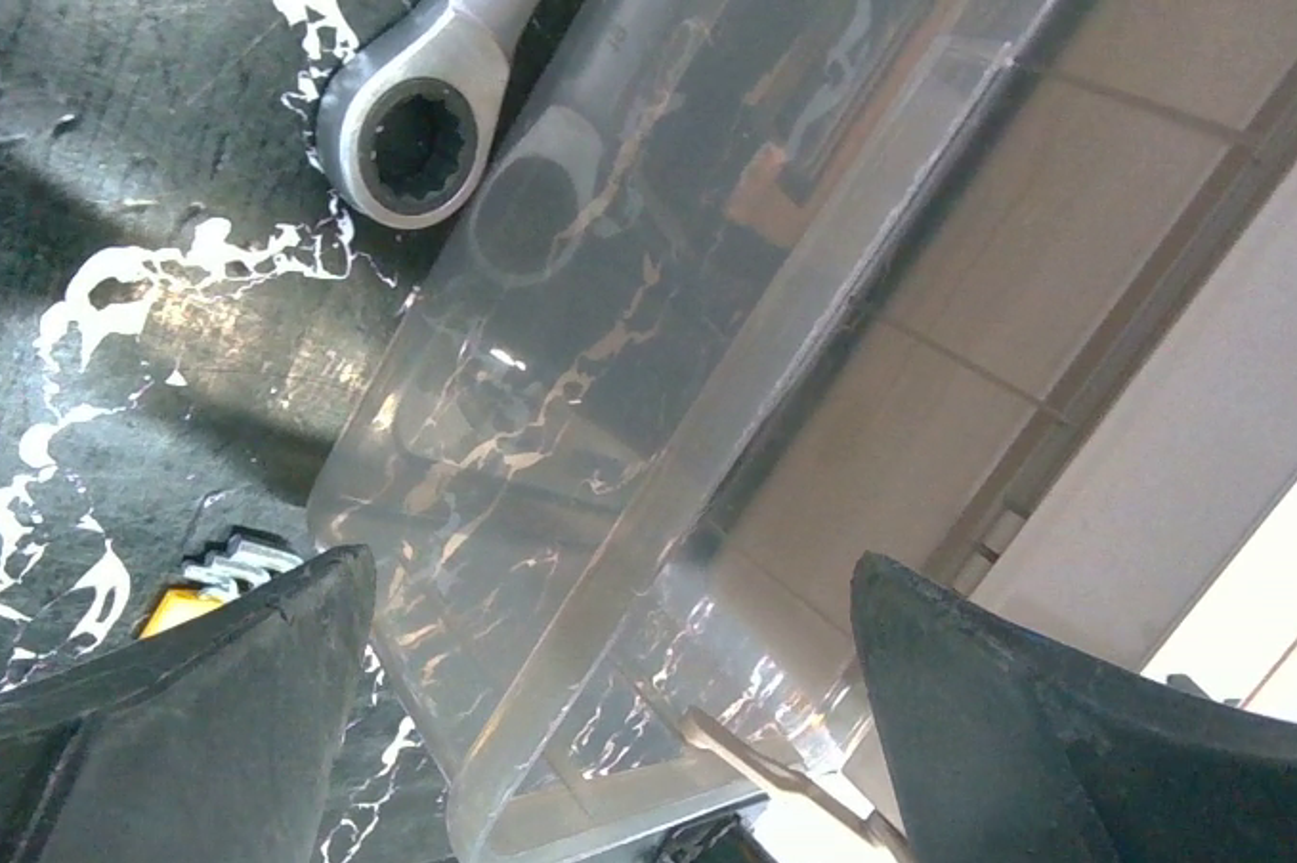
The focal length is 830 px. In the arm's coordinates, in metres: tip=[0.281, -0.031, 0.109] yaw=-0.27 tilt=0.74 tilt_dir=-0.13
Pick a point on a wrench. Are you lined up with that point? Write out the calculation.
Wrench: at (407, 113)
Going straight down, the gripper lands at: (542, 505)
Offset right in the picture: about 0.023 m (measured parallel to the ground, though from here the point appears left of the landing spot)
Offset up in the picture: about 0.049 m
Picture right, in the arm's axes = (cos(yaw), sin(yaw)) = (cos(-0.27), sin(-0.27)) = (0.964, -0.267)
Picture up, in the arm's axes = (-sin(yaw), cos(yaw)) = (0.267, 0.964)
Move = offset right * picture right + offset up * picture up = 0.023 * (0.964, -0.267) + 0.049 * (0.267, 0.964) = (0.035, 0.041) m
Target = tip + move = (0.281, -0.031) + (0.035, 0.041) = (0.316, 0.010) m
Distance to move = sqrt(0.035^2 + 0.041^2) = 0.054 m
Lined up (within 0.02 m)? 0.054 >= 0.02, so no
